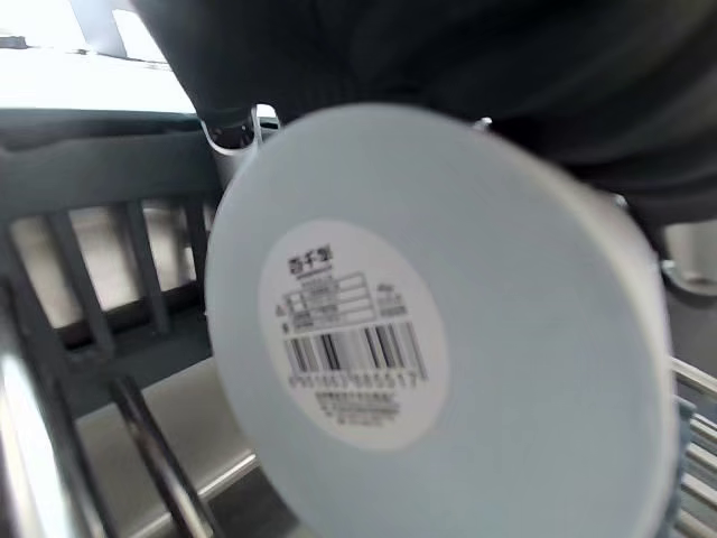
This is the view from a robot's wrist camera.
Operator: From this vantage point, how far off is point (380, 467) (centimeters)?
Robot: 7.3 cm
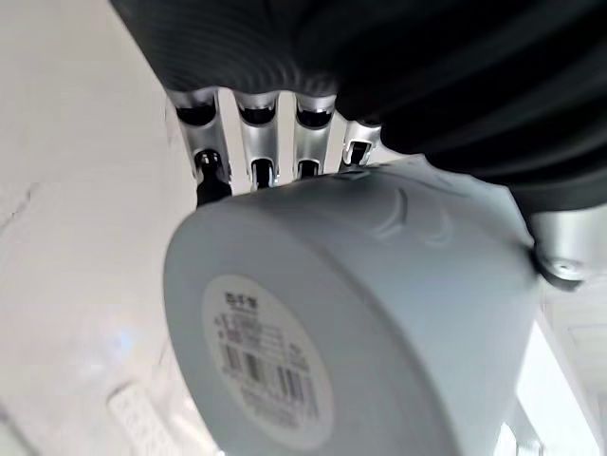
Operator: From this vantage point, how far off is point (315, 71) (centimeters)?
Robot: 6.9 cm
